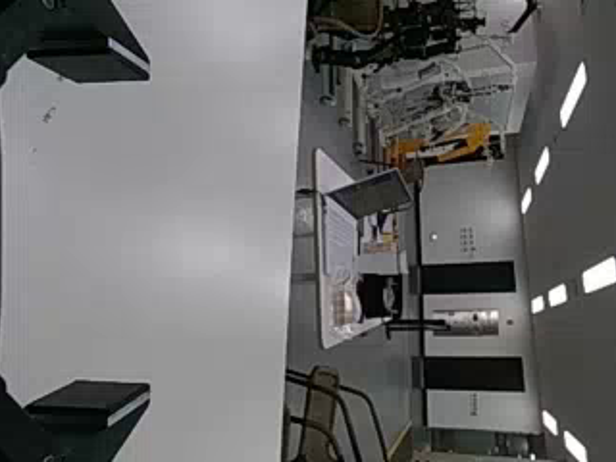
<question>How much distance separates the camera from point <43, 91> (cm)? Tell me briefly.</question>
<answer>The camera is 31.4 cm from point <43, 91>.</answer>
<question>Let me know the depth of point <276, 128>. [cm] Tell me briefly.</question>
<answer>Close to 71.1 cm.</answer>
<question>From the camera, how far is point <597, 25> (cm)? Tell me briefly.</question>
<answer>The camera is 427.8 cm from point <597, 25>.</answer>
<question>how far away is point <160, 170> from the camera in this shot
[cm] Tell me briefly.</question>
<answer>42.7 cm.</answer>
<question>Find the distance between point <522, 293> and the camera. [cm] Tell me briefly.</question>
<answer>I'd estimate 956.8 cm.</answer>
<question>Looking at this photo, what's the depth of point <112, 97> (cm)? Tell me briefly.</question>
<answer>That's 37.5 cm.</answer>
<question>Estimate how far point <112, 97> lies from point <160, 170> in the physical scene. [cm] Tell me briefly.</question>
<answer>Looks like 7.9 cm.</answer>
